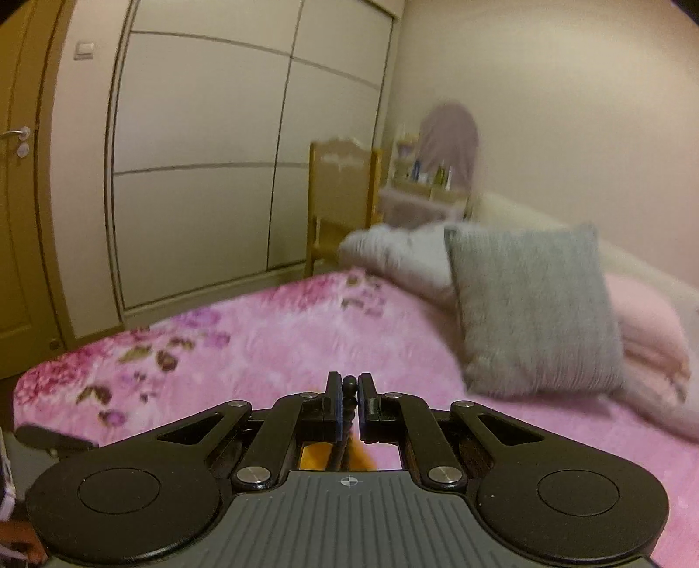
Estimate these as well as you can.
Figure out whether pixel (289,214) or pixel (179,294) is nearer the camera.
[A] pixel (179,294)
[B] pixel (289,214)
A
Figure out whether pixel (573,104) or pixel (191,336) is nearer the camera.
[A] pixel (191,336)
[B] pixel (573,104)
A
Figure out whether pixel (205,320) or pixel (364,91) is nearer the camera.
[A] pixel (205,320)
[B] pixel (364,91)
A
Tell me if pixel (505,237) is nearer to the camera than 0.3 meters.
[A] Yes
[B] No
B
Quick check: how far is pixel (364,91) from pixel (191,336)?
[A] 2.05 meters
[B] 1.17 meters
A
Please estimate how far pixel (505,237) lies from pixel (289,214).
[A] 1.43 meters
[B] 0.96 meters
A
